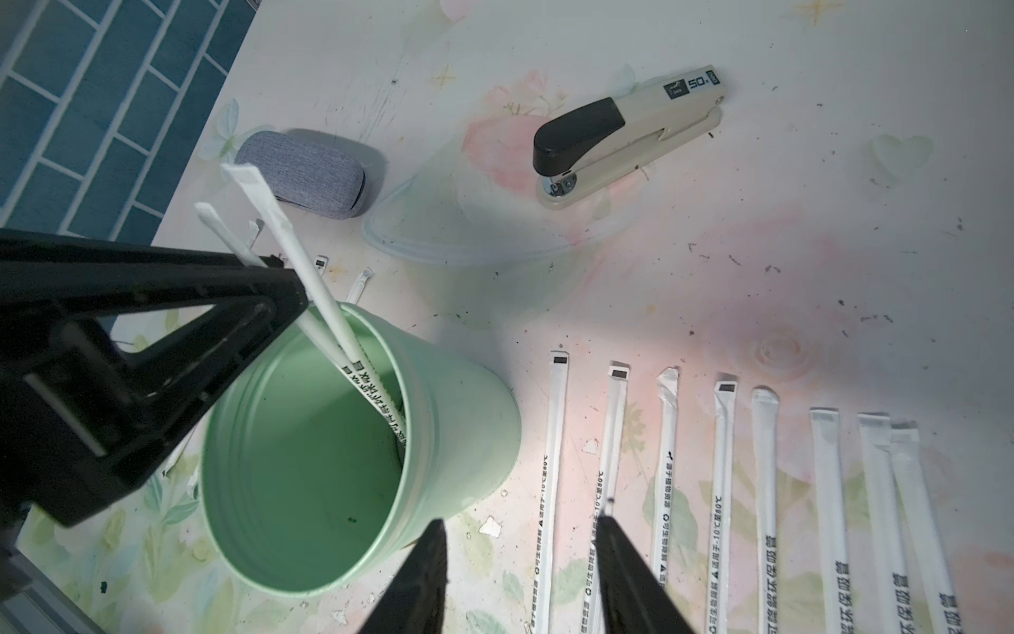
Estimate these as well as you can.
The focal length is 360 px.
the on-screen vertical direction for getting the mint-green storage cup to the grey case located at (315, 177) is up
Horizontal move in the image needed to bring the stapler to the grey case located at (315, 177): left.
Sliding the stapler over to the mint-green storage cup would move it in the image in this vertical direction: down.
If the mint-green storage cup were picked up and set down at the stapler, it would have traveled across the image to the right.
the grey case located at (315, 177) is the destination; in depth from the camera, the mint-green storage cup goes farther
